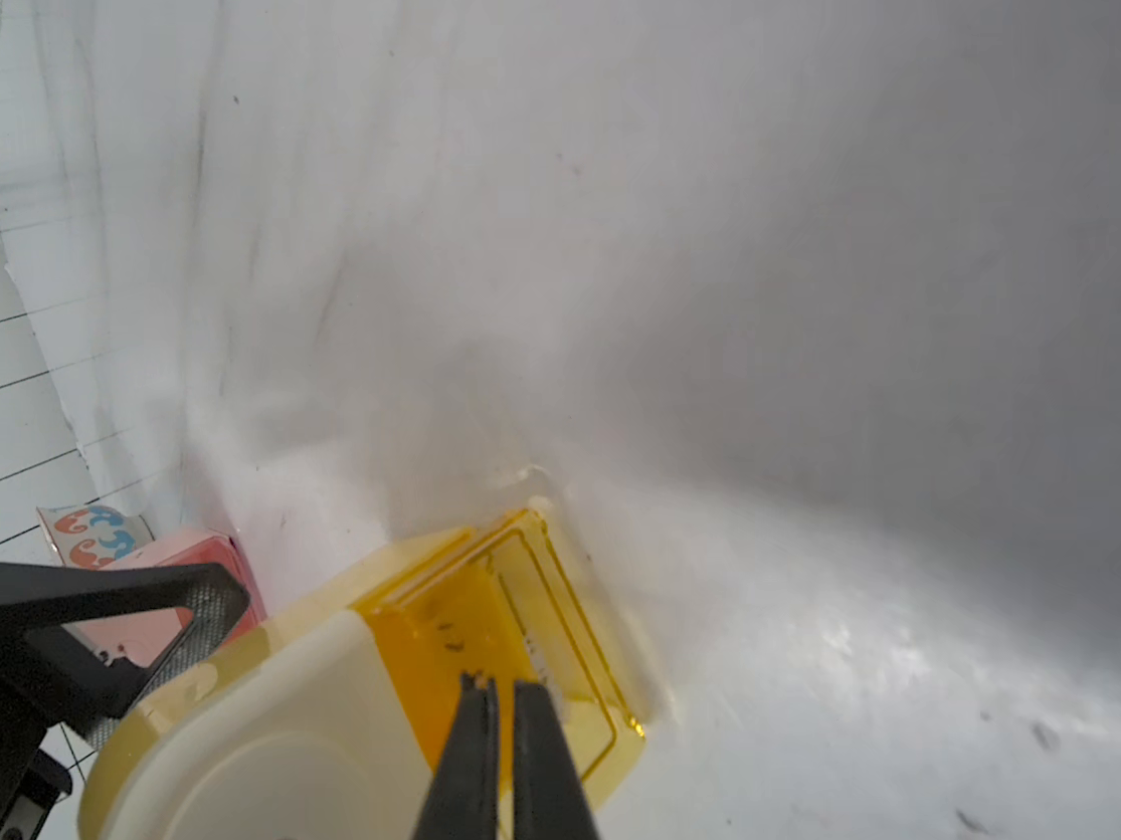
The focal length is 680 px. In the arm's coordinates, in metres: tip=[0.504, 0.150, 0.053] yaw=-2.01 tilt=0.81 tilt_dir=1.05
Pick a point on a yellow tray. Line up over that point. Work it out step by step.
Yellow tray: pixel (558, 603)
Spot straight below the gripper: (654, 597)
Error right in the picture ≈ -0.017 m
Error up in the picture ≈ -0.010 m
Picture right, in the arm's axes = (cos(yaw), sin(yaw)) = (cos(-2.01), sin(-2.01)) = (-0.425, -0.905)
Picture up, in the arm's axes = (-sin(yaw), cos(yaw)) = (0.905, -0.425)
Move = error right × picture right + error up × picture up = -0.017 × (-0.425, -0.905) + (-0.010) × (0.905, -0.425) = (-0.002, 0.020) m
New position = tip + move = (0.504, 0.150) + (-0.002, 0.020) = (0.502, 0.170) m
Distance to move = √((-0.002)² + 0.020²) = 0.02010 m
Lined up to begin with (within 0.02 m)? 0.02010 ≥ 0.02, so no
